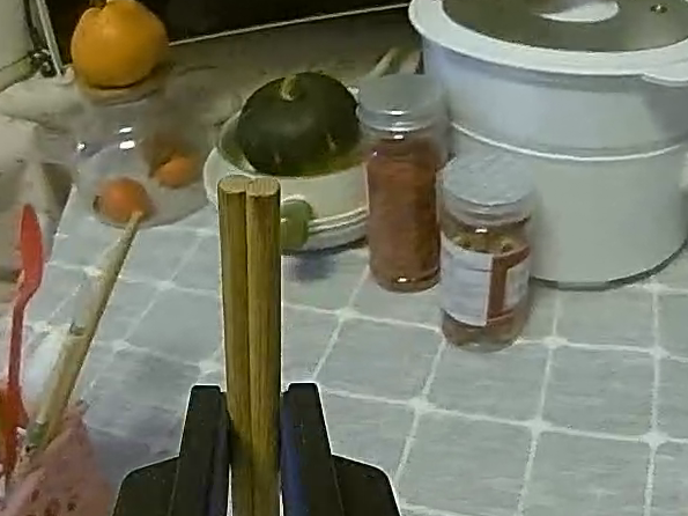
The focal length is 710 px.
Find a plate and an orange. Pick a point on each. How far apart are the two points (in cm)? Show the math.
Plate: at (331, 231), depth ≈ 53.1 cm
Orange: at (120, 41), depth ≈ 54.4 cm
Difference across the image ≈ 22.2 cm
Depth difference = 54.4 − 53.1 = 1.3 cm
Distance = √(difference across the image² + depth difference²) = √(22.2² + 1.3²) = 22.2 cm
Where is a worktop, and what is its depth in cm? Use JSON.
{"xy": [544, 429], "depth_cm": 38.6}
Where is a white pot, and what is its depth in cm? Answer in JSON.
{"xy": [570, 104], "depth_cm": 38.9}
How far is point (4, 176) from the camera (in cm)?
70.1
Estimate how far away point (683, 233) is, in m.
0.460
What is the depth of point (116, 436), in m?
0.434
